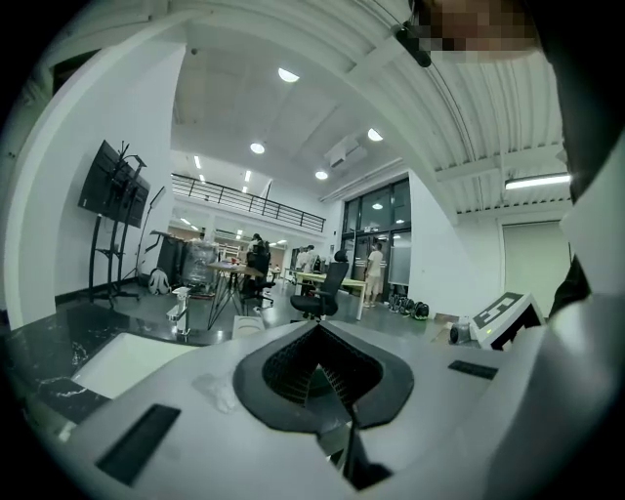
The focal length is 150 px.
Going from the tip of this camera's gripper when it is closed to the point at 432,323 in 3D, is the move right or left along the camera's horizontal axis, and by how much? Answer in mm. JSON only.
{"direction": "right", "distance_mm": 2533}

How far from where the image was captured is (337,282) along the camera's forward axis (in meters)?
1.77

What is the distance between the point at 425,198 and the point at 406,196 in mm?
1067

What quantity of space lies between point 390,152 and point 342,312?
5425 mm

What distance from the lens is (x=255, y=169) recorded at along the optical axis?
18.739 feet

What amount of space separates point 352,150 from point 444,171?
11.940 ft

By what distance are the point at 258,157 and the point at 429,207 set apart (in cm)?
664.5

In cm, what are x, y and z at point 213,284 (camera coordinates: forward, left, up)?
(237.8, 188.5, -64.8)

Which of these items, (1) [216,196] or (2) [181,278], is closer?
(2) [181,278]

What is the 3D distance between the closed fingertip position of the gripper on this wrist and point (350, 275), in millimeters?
6061

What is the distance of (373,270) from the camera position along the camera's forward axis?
13.033 feet

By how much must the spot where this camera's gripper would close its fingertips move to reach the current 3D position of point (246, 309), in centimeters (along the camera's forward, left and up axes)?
(211.9, 115.1, -93.6)

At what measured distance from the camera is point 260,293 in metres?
2.99

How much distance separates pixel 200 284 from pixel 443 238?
5378mm

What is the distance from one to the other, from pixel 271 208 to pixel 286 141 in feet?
9.33

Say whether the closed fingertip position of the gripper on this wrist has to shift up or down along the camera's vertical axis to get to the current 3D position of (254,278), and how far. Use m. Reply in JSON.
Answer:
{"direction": "down", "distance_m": 0.483}

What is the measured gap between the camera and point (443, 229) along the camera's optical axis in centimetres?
302.3

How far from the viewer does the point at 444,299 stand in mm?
2745

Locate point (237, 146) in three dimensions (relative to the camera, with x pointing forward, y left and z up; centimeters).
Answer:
(498.8, 322.0, 427.2)

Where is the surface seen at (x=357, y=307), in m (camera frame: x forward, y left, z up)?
(3.664, -1.116, -1.515)

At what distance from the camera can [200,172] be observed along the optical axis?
5.92 metres

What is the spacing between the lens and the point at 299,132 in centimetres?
449.1

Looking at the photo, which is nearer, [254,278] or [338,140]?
[254,278]

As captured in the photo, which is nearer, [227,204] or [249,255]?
[249,255]

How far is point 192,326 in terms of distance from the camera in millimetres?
1261

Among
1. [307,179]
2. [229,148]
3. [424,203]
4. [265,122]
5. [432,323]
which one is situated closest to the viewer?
[432,323]

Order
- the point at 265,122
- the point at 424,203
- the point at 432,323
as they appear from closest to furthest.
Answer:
the point at 432,323 → the point at 424,203 → the point at 265,122
